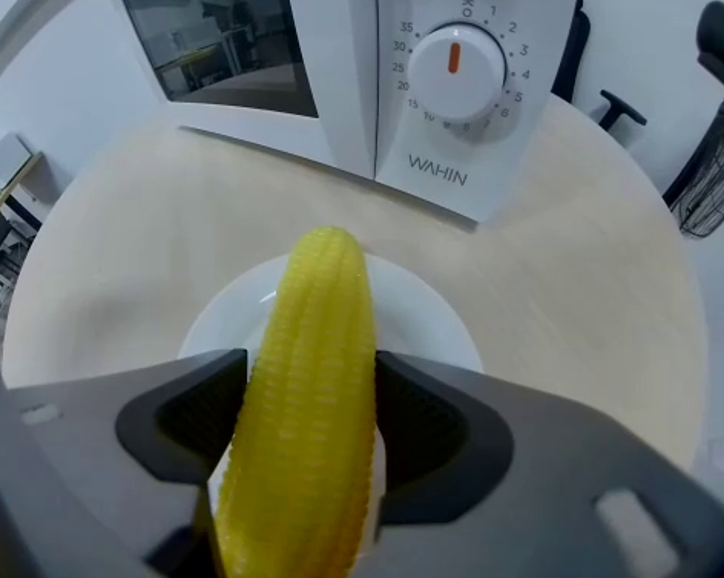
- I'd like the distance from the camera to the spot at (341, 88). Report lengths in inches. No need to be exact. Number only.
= 4
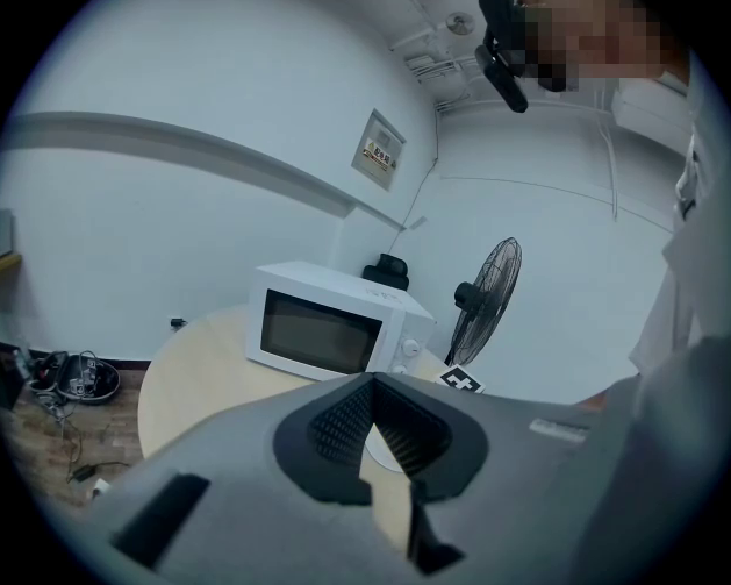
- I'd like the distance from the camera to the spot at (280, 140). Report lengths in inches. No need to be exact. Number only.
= 30
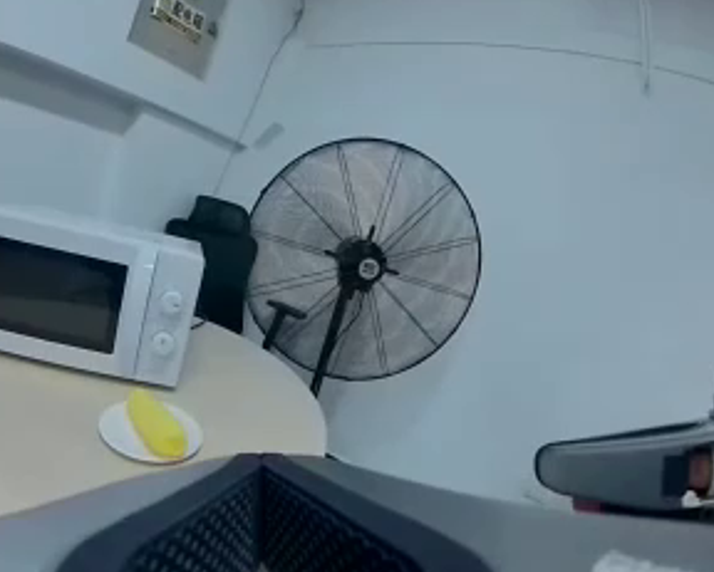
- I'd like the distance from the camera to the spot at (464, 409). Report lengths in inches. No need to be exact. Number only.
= 63
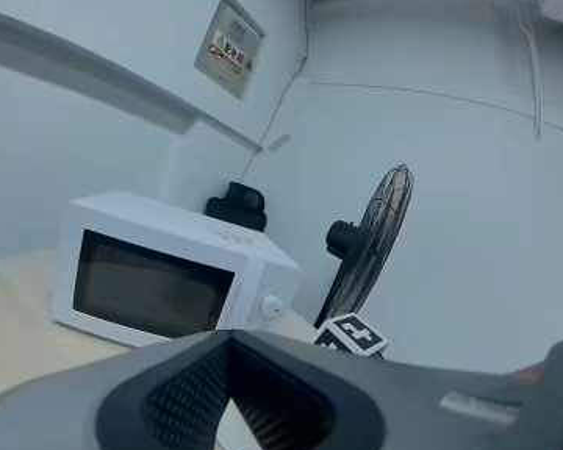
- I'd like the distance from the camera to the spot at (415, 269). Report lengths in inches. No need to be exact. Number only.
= 55
